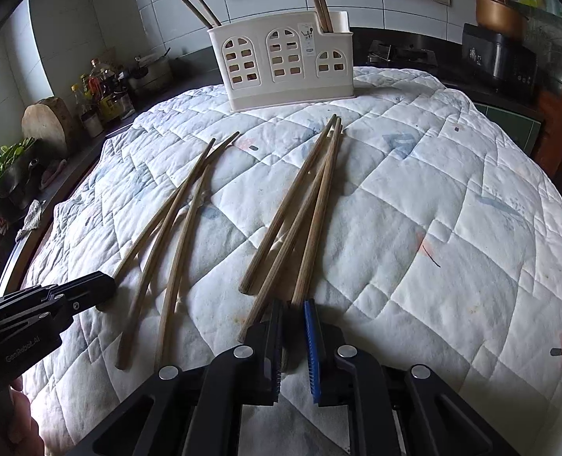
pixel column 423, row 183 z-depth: 7 inches
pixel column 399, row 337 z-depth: 4 inches
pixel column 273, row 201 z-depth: 7 inches
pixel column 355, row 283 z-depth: 5 inches
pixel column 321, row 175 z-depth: 8 inches
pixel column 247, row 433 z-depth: 3 inches
